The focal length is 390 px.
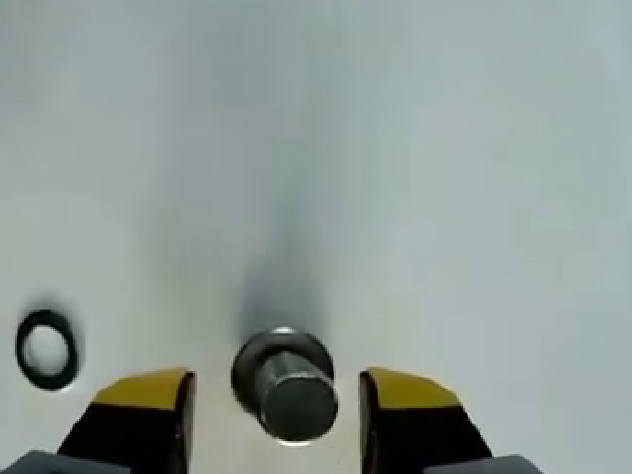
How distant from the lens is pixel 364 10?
0.624 feet

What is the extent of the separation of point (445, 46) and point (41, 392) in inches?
10.35

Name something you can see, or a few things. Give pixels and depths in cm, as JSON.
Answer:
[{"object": "upright large bolt", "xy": [287, 384], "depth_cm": 7.9}]

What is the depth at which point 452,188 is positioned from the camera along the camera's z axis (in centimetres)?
17.0

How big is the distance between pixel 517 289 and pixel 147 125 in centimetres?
18.4

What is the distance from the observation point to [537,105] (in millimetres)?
191

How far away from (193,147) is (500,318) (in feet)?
0.51

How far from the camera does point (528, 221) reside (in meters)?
0.17

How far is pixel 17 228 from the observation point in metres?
0.14

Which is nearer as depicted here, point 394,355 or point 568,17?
point 394,355

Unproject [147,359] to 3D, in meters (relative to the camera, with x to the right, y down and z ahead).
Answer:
(-0.063, 0.049, 0.135)

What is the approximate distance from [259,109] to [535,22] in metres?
0.21

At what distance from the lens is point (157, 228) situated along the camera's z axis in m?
0.15

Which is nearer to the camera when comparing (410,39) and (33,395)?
(33,395)

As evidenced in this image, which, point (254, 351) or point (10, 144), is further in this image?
point (10, 144)

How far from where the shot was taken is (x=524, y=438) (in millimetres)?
147

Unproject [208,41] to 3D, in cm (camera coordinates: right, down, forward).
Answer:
(-5.2, -9.8, 17.2)

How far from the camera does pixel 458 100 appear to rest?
0.18 m
